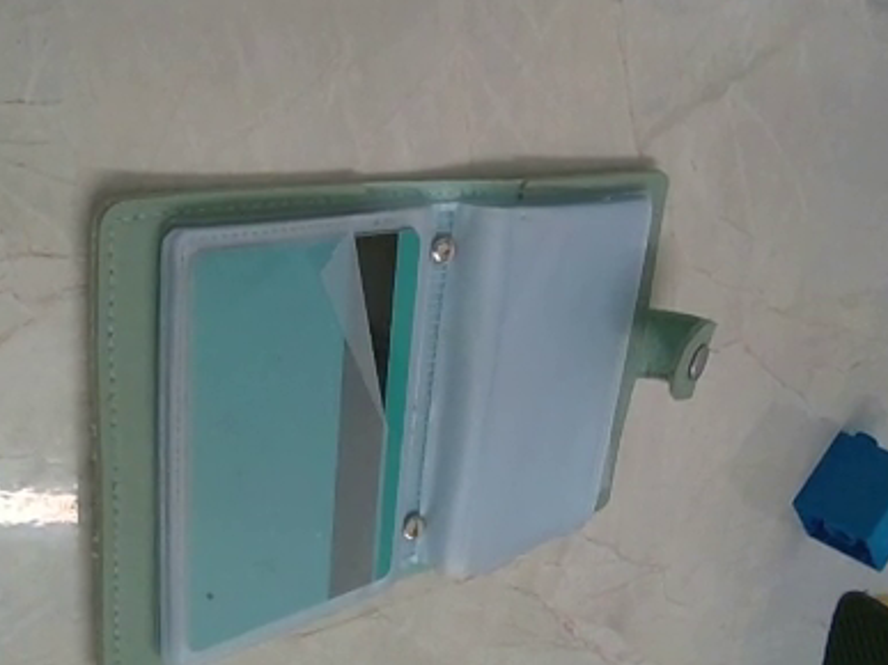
<question>Would translating the gripper in the image's +x direction increase its horizontal distance from the blue block seen at x=861, y=498? Return a boolean.</question>
<answer>false</answer>
<question>The blue block seen at x=861, y=498 is the target. Which way does the card holder seen at x=361, y=384 have to move in the image to reach it, right or left?</question>
<answer>right</answer>
<question>The card holder seen at x=361, y=384 remains still. In the picture, must the blue block seen at x=861, y=498 travel down or up to get to it?</question>
<answer>up</answer>
<question>Depth check: is the card holder seen at x=361, y=384 closer to or farther from the camera than the blue block seen at x=861, y=498 is? Answer closer or farther.</question>
<answer>closer</answer>
